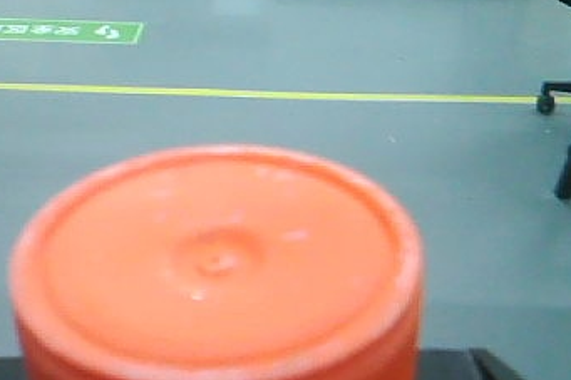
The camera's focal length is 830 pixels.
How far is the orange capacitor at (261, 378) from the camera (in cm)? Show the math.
True size ≈ 3.8 cm
Edges: (29, 378), (416, 378)
Size in the image = 416 − 29 = 387 px
Distance = focal length × true size / size in the image = 830 × 3.8 / 387 = 8.1 cm
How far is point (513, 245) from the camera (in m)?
2.067
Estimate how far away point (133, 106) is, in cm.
279.7
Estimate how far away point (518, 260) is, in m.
2.015
